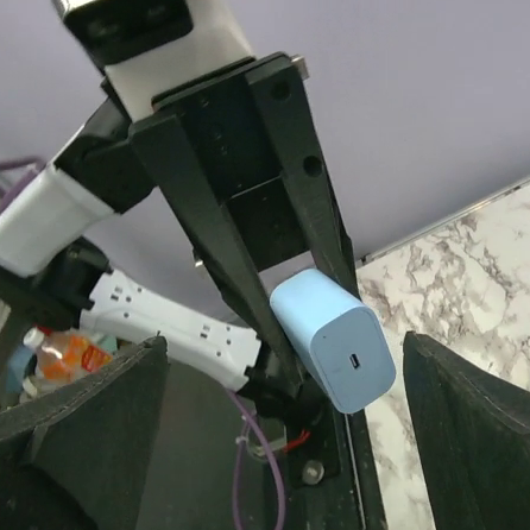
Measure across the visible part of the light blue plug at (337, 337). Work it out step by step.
Real span ≈ 5.6 cm
Opposite edges: (300, 273), (374, 400)
Span in the image = √((374 − 300)² + (400 − 273)²) = 147 px
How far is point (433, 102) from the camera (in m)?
0.662
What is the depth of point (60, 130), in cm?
63.7
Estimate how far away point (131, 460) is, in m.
0.112
